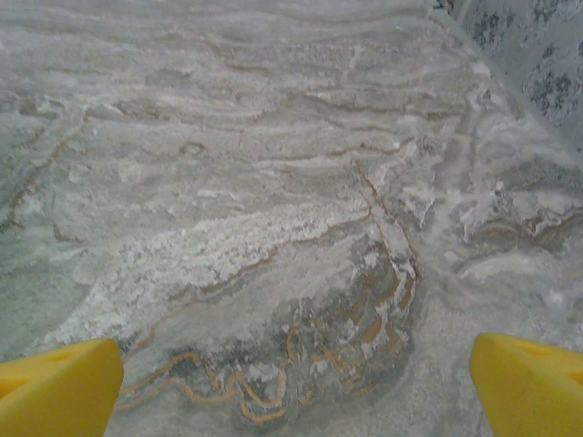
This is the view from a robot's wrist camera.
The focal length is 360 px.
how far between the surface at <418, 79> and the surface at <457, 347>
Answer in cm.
Roughly 19.9 centimetres.

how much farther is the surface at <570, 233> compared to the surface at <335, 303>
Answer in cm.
Roughly 3.1 centimetres.

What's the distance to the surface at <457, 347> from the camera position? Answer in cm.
Roughly 14.9 centimetres.

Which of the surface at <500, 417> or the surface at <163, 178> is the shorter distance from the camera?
The surface at <500, 417>.

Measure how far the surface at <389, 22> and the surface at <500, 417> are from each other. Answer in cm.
Roughly 32.8 centimetres.

